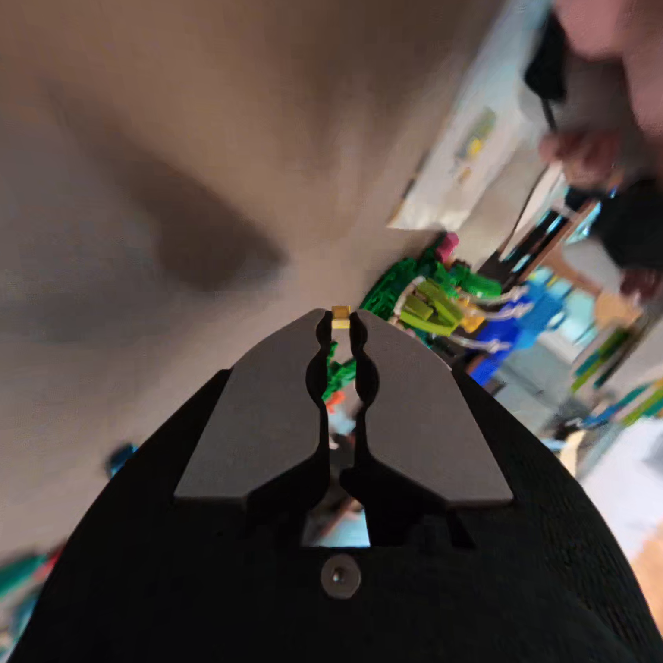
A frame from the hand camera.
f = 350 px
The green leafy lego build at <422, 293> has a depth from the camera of 8.3 inches.
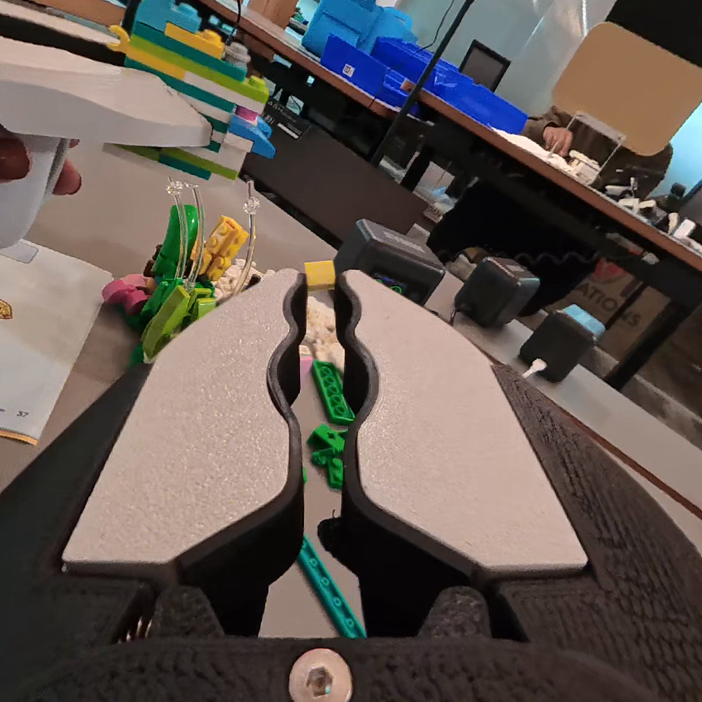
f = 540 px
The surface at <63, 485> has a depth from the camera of 2.9 inches.
